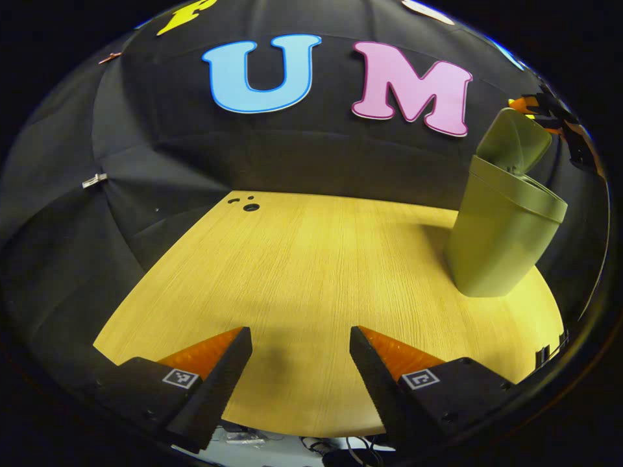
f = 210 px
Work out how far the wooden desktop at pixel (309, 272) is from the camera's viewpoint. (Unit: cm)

The distance between the lens and the wooden desktop at pixel (309, 272) is 42.0 centimetres.

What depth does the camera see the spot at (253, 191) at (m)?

Along the camera's viewing axis, the spot at (253, 191) is 0.726 metres out.

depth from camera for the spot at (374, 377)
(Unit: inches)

Measured from the camera, the spot at (374, 377) is 3.5 inches away.

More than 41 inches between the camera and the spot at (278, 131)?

No

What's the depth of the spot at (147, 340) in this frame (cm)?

From the lens, the spot at (147, 340) is about 22.8 centimetres away.

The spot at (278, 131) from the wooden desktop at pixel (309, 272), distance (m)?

A string stretched from the spot at (278, 131) to the wooden desktop at pixel (309, 272) would measure 0.452 metres.

